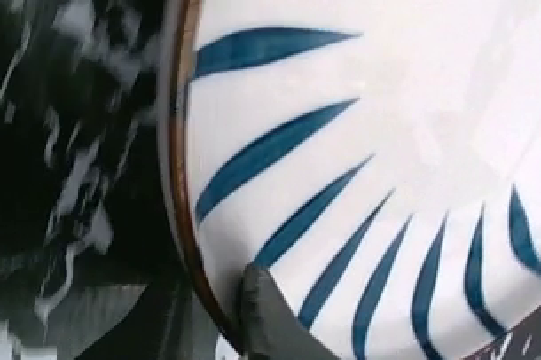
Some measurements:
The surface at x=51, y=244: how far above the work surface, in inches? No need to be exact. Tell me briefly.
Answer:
Its height is 0 inches.
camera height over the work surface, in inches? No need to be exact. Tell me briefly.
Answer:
It's 4 inches up.
